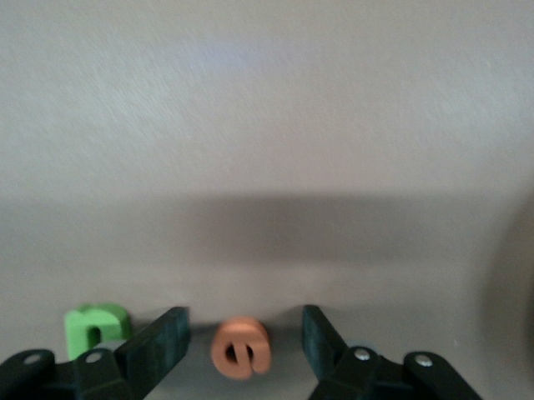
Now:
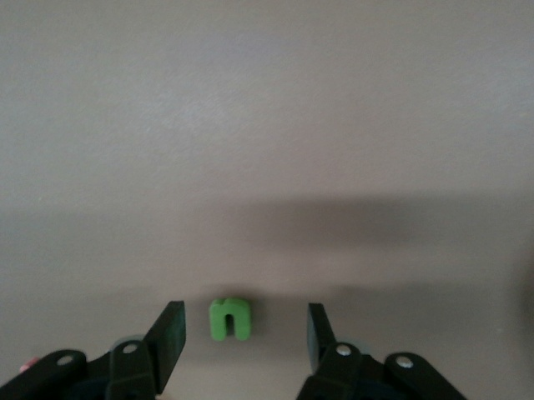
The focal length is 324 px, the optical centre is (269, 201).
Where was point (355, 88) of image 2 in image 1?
[275, 15]
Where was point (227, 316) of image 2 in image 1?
[95, 328]
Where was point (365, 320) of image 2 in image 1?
[287, 332]
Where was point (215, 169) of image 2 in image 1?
[79, 119]
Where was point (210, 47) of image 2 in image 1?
out of view
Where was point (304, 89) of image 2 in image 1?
[206, 12]
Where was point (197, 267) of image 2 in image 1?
[53, 259]
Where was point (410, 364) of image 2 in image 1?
on the gripper
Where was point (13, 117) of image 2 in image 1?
out of view
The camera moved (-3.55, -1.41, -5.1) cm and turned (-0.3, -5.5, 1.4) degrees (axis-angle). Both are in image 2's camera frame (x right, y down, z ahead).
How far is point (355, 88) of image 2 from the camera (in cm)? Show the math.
In image 1: (275, 15)
Lens distortion: small
With the camera's turn undone = (275, 15) rotated by (0.3, 5.5, -1.4) degrees = (302, 11)
Disparity in y = 11 - 88 = -77 px
Pixels from centre = 11 - 201 = -190 px
Depth = (focal length · move down - pixels from centre · move ahead) / disparity = (324 · (-1.41) - (-190) · (-5.1)) / (-77) = (-456.84 - 969) / (-77) = -1425.84 / (-77) = 18.5 cm
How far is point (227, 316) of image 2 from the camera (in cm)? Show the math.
In image 1: (95, 328)
Lens distortion: small
With the camera's turn undone = (95, 328) rotated by (0.3, 5.5, -1.4) degrees = (136, 324)
Disparity in x = 136 - 227 = -91 px
Pixels from centre = 136 - 269 = -133 px
Depth = (focal length · move right - pixels from centre · move ahead) / disparity = (324 · (-3.55) - (-133) · (-5.1)) / (-91) = (-1150.2 - 678.3) / (-91) = -1828.5 / (-91) = 20.1 cm
